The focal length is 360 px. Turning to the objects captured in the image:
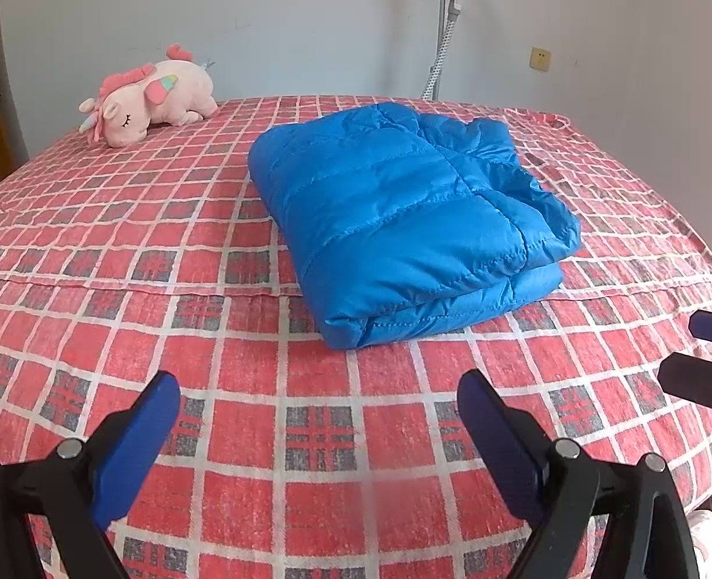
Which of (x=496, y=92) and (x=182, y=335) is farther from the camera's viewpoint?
(x=496, y=92)

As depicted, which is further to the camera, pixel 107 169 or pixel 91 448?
pixel 107 169

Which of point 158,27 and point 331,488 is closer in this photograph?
point 331,488

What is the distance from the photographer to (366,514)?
16.9cm

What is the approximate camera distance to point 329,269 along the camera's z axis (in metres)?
0.217

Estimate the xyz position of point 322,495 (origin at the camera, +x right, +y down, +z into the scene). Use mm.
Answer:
(-16, 114, 176)

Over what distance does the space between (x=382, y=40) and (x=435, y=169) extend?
3.676ft

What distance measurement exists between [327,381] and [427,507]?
106 millimetres

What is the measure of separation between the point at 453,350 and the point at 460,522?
0.129 meters

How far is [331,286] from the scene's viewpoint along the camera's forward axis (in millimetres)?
212

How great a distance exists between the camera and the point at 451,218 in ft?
0.756

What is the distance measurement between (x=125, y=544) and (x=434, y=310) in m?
0.249

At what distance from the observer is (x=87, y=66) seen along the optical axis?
954mm

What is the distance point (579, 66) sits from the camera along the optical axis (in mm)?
1082

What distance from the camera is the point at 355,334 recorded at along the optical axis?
223mm

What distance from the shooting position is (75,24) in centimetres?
80.5

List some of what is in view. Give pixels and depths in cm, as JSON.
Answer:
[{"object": "blue quilted puffer jacket", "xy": [410, 217], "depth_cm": 23.3}, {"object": "pink plush unicorn", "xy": [147, 103], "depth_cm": 54.4}, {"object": "bed", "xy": [199, 245], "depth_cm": 32.9}]

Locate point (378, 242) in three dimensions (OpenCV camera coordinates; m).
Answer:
(0.014, -0.029, 0.222)
